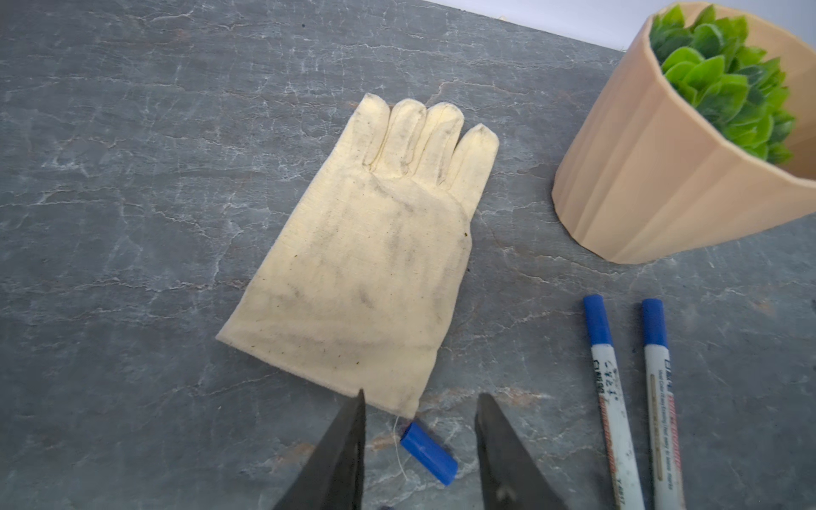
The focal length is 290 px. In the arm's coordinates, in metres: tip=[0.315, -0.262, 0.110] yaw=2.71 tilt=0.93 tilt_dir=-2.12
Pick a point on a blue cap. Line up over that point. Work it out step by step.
Blue cap: at (415, 441)
Going straight down, the gripper lands at: (389, 410)
Error right in the picture ≈ 0.016 m
Error up in the picture ≈ -0.016 m
Picture right, in the arm's axes = (cos(yaw), sin(yaw)) = (cos(2.71), sin(2.71)) = (-0.908, 0.418)
Picture up, in the arm's axes = (-sin(yaw), cos(yaw)) = (-0.418, -0.908)
Move = error right × picture right + error up × picture up = 0.016 × (-0.908, 0.418) + (-0.016) × (-0.418, -0.908) = (-0.008, 0.021) m
Target = tip + move = (0.315, -0.262) + (-0.008, 0.021) = (0.307, -0.241) m
Distance to move = √((-0.008)² + 0.021²) = 0.022 m
Lined up before the move (within 0.02 m)? 0.022 ≥ 0.02, so no
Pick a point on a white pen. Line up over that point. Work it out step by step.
White pen: at (607, 378)
Going straight down, the gripper lands at: (389, 410)
Error right in the picture ≈ 0.145 m
Error up in the picture ≈ 0.016 m
Picture right, in the arm's axes = (cos(yaw), sin(yaw)) = (cos(2.71), sin(2.71)) = (-0.908, 0.418)
Picture up, in the arm's axes = (-sin(yaw), cos(yaw)) = (-0.418, -0.908)
Move = error right × picture right + error up × picture up = 0.145 × (-0.908, 0.418) + 0.016 × (-0.418, -0.908) = (-0.138, 0.046) m
Target = tip + move = (0.315, -0.262) + (-0.138, 0.046) = (0.177, -0.216) m
Distance to move = √((-0.138)² + 0.046²) = 0.145 m
Lined up before the move (within 0.02 m)? 0.145 ≥ 0.02, so no
